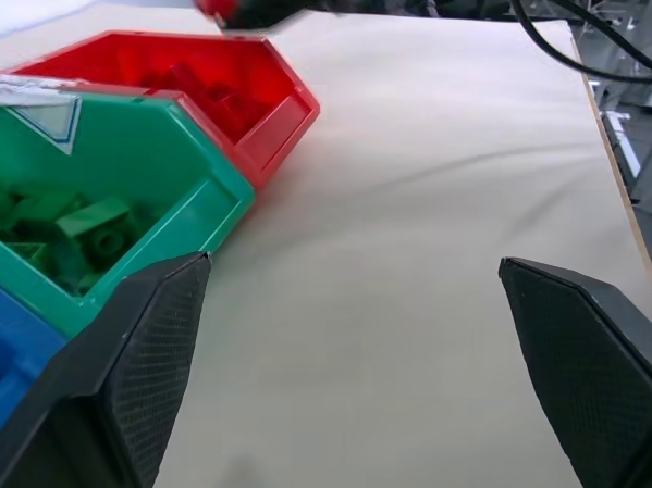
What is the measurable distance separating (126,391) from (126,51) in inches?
13.04

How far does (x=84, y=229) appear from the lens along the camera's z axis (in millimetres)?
209

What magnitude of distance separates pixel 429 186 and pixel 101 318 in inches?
10.22

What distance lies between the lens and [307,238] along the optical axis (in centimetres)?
25.8

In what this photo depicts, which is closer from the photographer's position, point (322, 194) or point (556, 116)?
point (322, 194)

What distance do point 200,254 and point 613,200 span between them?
28.8 centimetres

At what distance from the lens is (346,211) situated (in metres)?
0.278

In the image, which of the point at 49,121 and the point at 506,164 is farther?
the point at 506,164

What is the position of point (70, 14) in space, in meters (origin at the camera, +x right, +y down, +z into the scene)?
(-0.441, -0.397, 0.730)

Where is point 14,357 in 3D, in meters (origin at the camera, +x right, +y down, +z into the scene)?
(-0.100, 0.036, 0.136)

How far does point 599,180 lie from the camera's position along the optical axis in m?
0.299

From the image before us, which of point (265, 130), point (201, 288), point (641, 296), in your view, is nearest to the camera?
point (201, 288)

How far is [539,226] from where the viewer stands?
0.855 ft

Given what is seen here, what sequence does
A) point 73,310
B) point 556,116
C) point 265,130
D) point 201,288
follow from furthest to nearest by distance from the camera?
point 556,116, point 265,130, point 73,310, point 201,288

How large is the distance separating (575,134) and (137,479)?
1.294 feet

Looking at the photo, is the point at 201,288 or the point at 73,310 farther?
the point at 73,310

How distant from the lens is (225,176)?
22.8cm

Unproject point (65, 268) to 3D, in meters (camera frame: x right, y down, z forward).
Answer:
(-0.134, 0.013, 0.219)

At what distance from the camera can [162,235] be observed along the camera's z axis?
192mm

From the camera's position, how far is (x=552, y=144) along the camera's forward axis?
34.1 centimetres

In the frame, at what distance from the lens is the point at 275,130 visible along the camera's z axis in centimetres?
27.9

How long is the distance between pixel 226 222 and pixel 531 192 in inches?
8.01

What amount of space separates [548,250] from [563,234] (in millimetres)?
21
